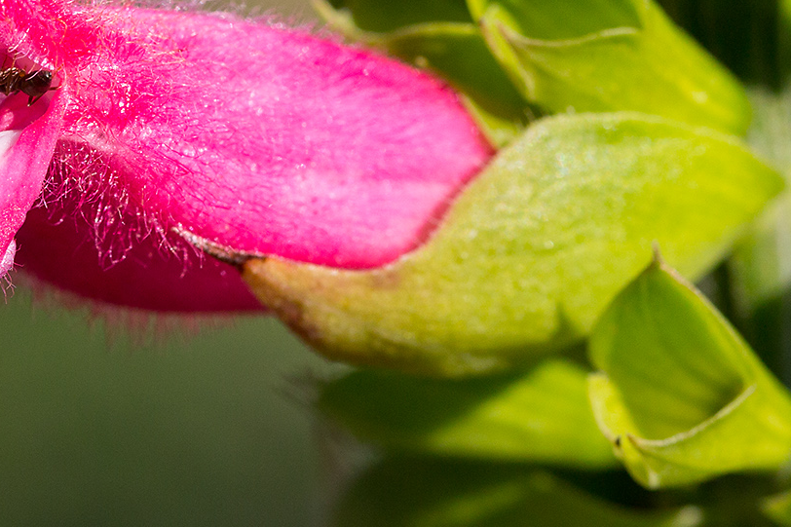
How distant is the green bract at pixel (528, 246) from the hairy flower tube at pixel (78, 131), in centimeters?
About 1.8 centimetres
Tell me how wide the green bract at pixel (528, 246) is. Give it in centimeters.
About 0.8 centimetres
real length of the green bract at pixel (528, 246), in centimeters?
About 1.8 centimetres
